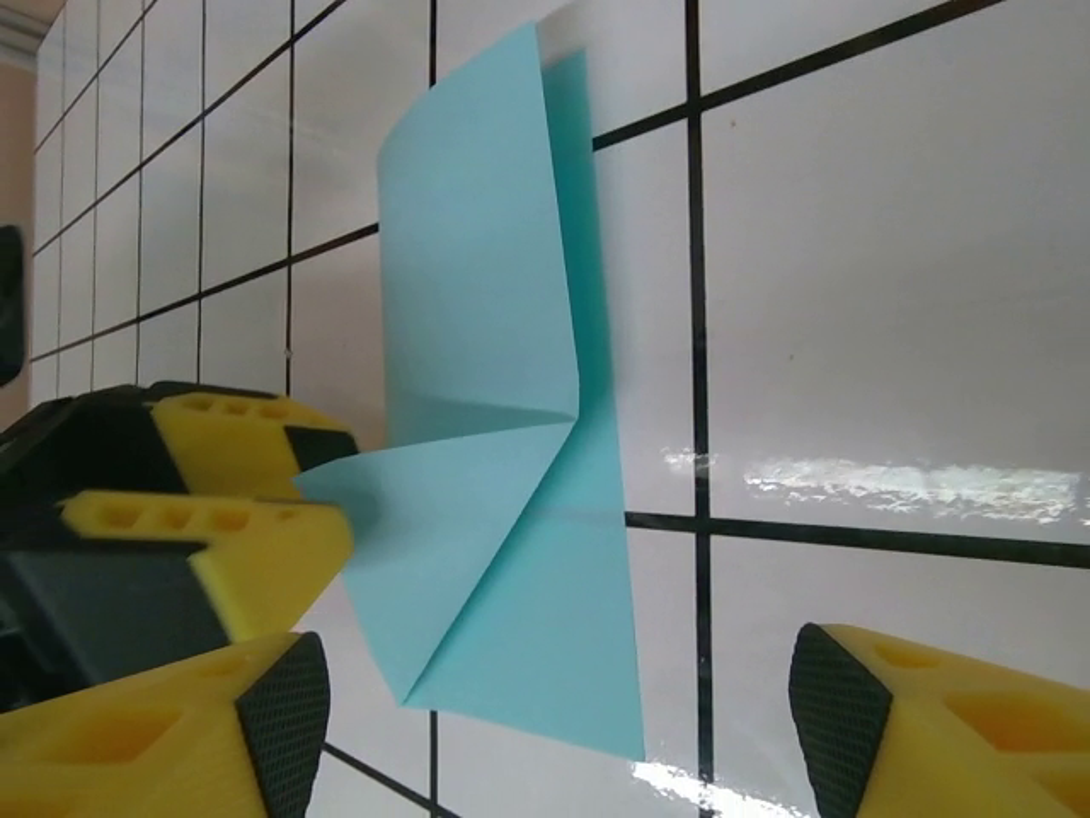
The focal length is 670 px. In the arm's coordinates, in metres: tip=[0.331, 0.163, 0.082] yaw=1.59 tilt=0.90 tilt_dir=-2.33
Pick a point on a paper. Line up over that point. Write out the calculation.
Paper: at (486, 575)
Spot straight below the gripper: (778, 598)
Error right in the image ≈ -0.092 m
Error up in the image ≈ 0.000 m
Image right, in the arm's axes = (cos(yaw), sin(yaw)) = (cos(1.59), sin(1.59)) = (-0.019, 1.000)
Image up, in the arm's axes = (-sin(yaw), cos(yaw)) = (-1.000, -0.019)
Move = error right · image right + error up · image up = -0.092 · (-0.019, 1.000) + 0.000 · (-1.000, -0.019) = (0.002, -0.092) m
Goal = tip + move = (0.331, 0.163) + (0.002, -0.092) = (0.333, 0.071) m
Distance to move = √(0.002² + (-0.092)²) = 0.092 m
Lined up before moving (within 0.02 m)? 0.092 ≥ 0.02, so no
